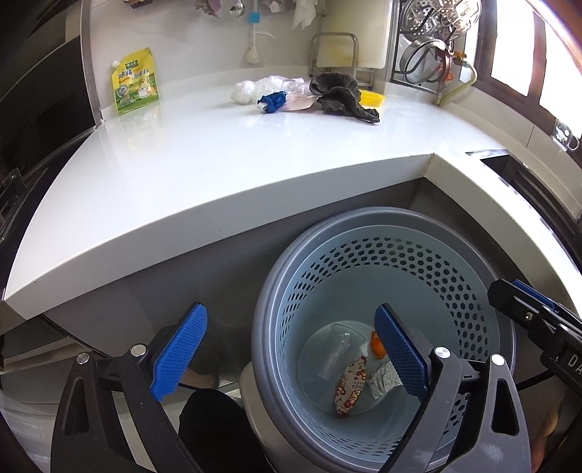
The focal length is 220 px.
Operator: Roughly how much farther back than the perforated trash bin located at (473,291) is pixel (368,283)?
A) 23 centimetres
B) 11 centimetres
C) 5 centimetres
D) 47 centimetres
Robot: B)
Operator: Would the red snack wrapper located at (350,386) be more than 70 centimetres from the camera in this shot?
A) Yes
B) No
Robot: B)
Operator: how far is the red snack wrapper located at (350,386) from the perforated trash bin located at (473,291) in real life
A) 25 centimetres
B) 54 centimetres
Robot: A)
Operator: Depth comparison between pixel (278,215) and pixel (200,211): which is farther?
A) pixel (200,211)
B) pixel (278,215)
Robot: B)
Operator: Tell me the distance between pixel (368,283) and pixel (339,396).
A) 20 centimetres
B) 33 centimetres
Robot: A)
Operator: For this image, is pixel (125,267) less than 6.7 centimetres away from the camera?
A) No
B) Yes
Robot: A)
